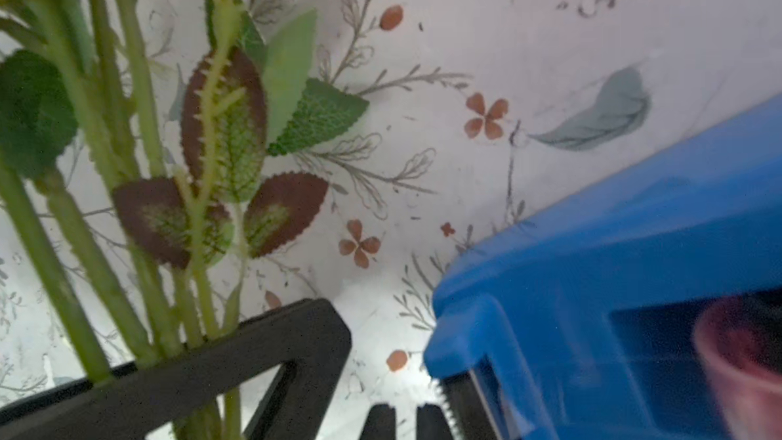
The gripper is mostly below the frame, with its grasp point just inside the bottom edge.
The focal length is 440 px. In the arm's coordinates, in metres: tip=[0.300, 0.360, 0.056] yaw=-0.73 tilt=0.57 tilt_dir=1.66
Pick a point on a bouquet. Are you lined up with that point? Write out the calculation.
Bouquet: at (226, 130)
Going straight down, the gripper lands at: (465, 355)
Offset right in the image ≈ -0.047 m
Offset up in the image ≈ 0.061 m
Image right, in the arm's axes = (cos(yaw), sin(yaw)) = (cos(-0.73), sin(-0.73)) = (0.745, -0.667)
Image up, in the arm's axes = (-sin(yaw), cos(yaw)) = (0.667, 0.745)
Move = offset right × image right + offset up × image up = -0.047 × (0.745, -0.667) + 0.061 × (0.667, 0.745) = (0.006, 0.077) m
Goal = tip + move = (0.300, 0.360) + (0.006, 0.077) = (0.306, 0.437) m
Length of the move = √(0.006² + 0.077²) = 0.077 m
Lined up (within 0.02 m)? 0.077 ≥ 0.02, so no
